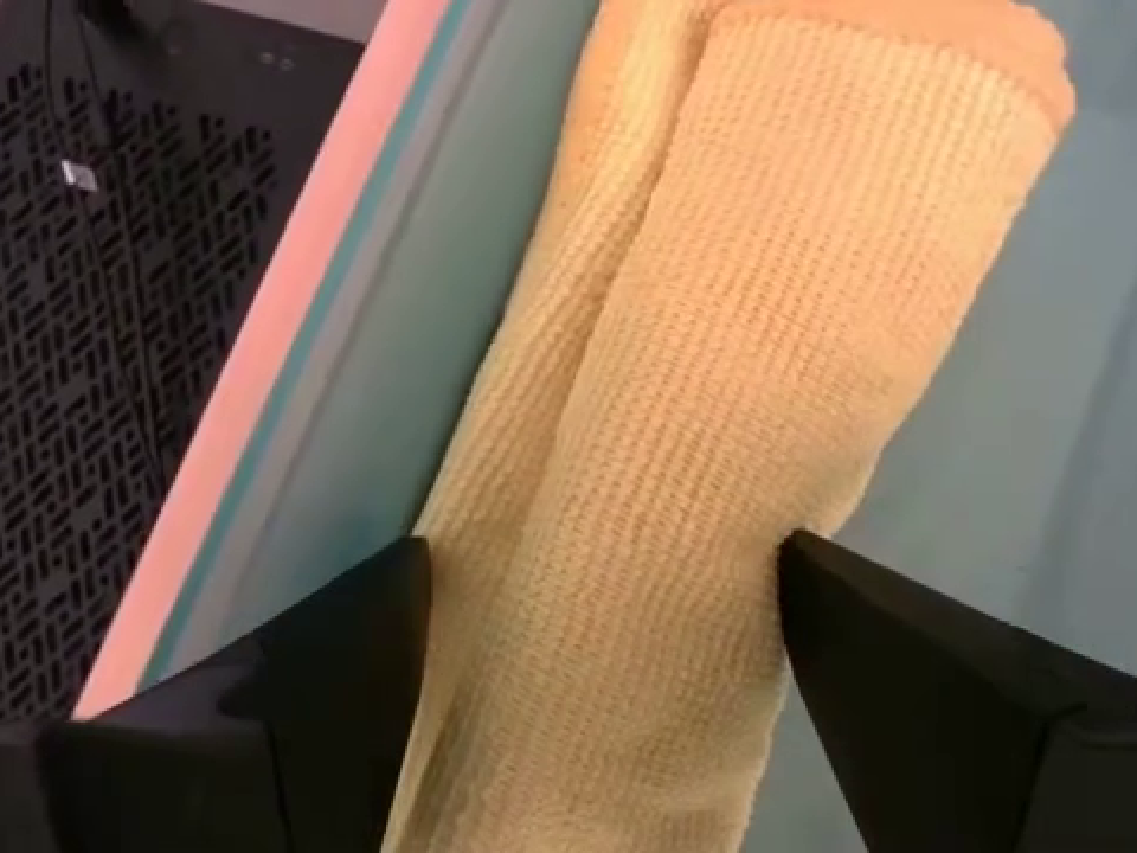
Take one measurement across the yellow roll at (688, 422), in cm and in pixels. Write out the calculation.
Real size ≈ 5.6 cm
Edges: (486, 352), (866, 485)
Apparent size = √((866 - 486)² + (485 - 352)²) = 403 px
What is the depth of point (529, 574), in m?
0.10
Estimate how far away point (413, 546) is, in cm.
10.1
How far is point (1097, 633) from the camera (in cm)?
11.8
